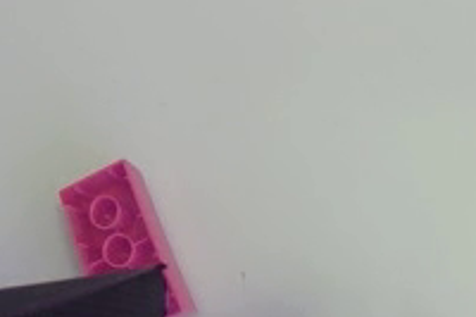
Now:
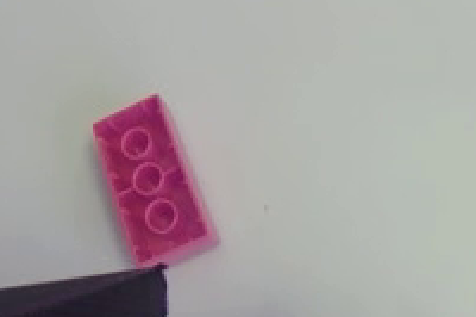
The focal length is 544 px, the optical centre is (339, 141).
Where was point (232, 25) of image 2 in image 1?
[202, 73]
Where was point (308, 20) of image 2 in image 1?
[283, 66]
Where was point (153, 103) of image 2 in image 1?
[120, 169]
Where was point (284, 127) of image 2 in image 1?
[259, 187]
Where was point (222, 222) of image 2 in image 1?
[198, 289]
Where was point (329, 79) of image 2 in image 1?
[306, 133]
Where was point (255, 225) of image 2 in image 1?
[233, 292]
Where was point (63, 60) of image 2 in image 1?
[29, 112]
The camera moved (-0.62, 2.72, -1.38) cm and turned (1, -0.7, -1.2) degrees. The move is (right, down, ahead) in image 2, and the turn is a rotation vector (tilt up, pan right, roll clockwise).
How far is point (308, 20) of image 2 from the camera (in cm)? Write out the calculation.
Same point in image 1: (283, 66)
Lens distortion: small
Corrected for the turn = (283, 66) rotated by (-1, 0.7, 1.2) degrees = (291, 75)
Parallax in y = 75 - 20 = 55 px
Pixels from centre = 75 - 141 = -66 px
Depth = (focal length * move down - pixels from centre * move ahead) / parallax = (544 * 2.72 - (-66) * (-1.38)) / 55 = (1479.68 - 91.08) / 55 = 1388.6 / 55 = 25.2 cm
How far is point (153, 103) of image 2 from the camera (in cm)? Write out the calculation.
Same point in image 1: (120, 169)
Lens distortion: too large to triangulate
Estimated depth ≈ 21.0 cm
